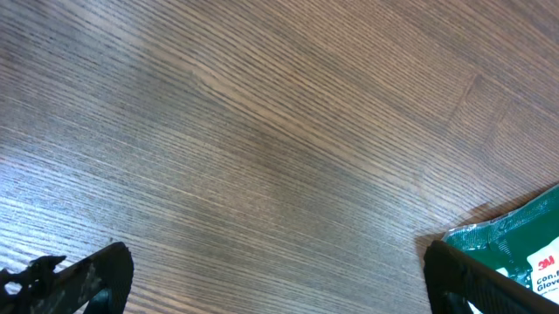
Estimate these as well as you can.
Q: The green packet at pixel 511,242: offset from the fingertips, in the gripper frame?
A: right: 180 mm, down: 84 mm, forward: 97 mm
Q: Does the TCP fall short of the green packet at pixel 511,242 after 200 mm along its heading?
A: no
